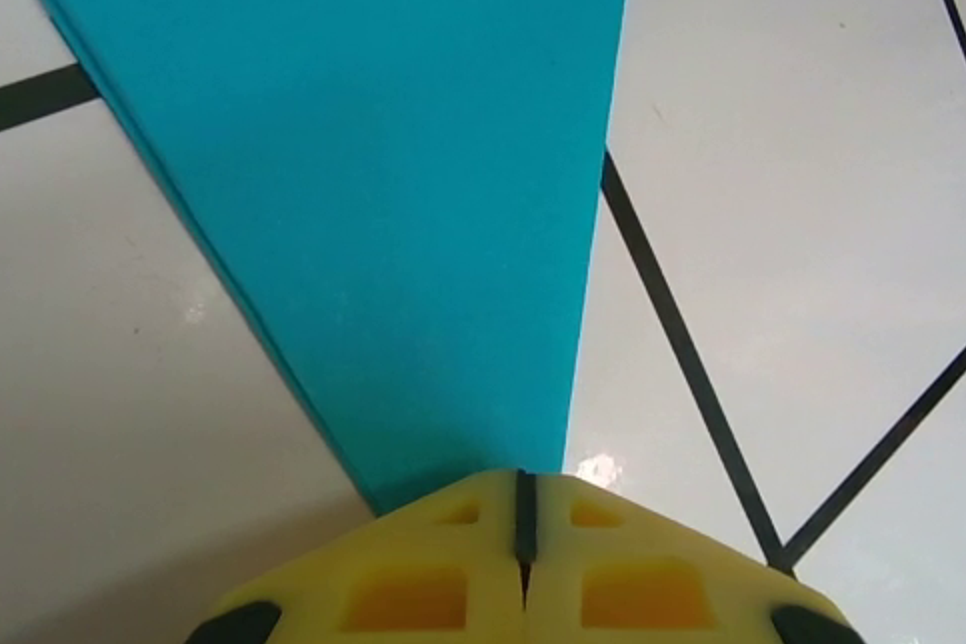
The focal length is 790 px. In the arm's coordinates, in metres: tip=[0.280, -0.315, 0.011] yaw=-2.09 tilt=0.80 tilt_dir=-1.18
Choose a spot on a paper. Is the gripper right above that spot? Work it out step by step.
Paper: pixel (381, 45)
Spot straight below the gripper: (506, 510)
Error right in the picture ≈ -0.018 m
Error up in the picture ≈ 0.055 m
Picture right, in the arm's axes = (cos(yaw), sin(yaw)) = (cos(-2.09), sin(-2.09)) = (-0.496, -0.868)
Picture up, in the arm's axes = (-sin(yaw), cos(yaw)) = (0.868, -0.496)
Move = error right * picture right + error up * picture up = -0.018 * (-0.496, -0.868) + 0.055 * (0.868, -0.496) = (0.057, -0.012) m
Goal = tip + move = (0.280, -0.315) + (0.057, -0.012) = (0.337, -0.327) m
Length of the move = sqrt(0.057^2 + (-0.012)^2) = 0.058 m
Lined up (within 0.02 m)? 0.058 >= 0.02, so no
